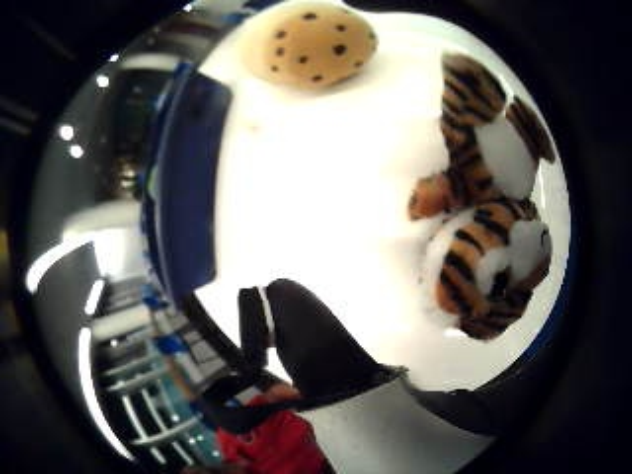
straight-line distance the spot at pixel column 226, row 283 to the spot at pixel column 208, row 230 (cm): 10.6
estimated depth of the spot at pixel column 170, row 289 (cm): 19.0
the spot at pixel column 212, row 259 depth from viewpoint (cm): 25.7
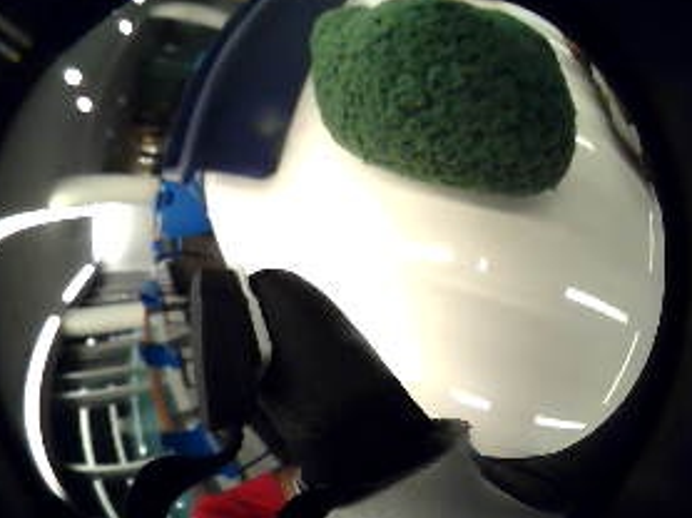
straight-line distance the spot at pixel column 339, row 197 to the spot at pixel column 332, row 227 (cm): 2.6
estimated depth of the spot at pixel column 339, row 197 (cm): 15.9
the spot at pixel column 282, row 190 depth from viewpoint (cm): 19.0
